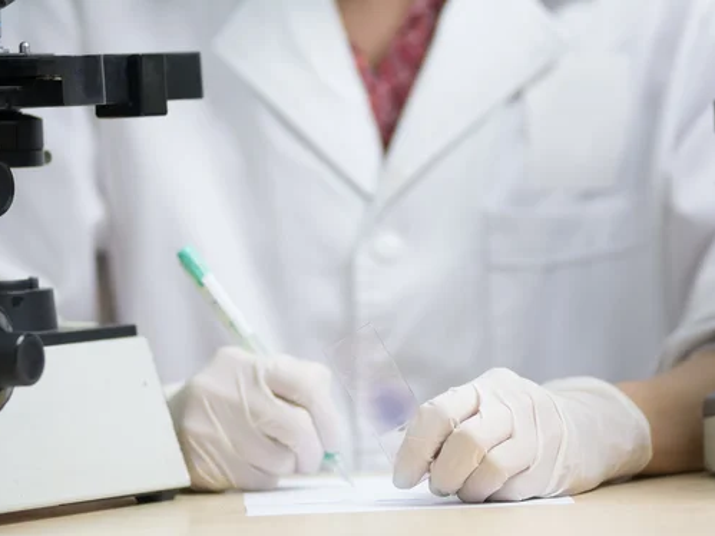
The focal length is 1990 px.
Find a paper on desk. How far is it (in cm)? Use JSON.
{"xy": [356, 499], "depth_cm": 92.9}
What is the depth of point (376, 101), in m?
1.256
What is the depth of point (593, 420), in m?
0.952
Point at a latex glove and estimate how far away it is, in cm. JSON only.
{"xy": [523, 439], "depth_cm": 90.1}
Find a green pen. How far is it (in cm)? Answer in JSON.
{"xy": [237, 324], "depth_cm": 100.6}
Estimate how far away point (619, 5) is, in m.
1.280
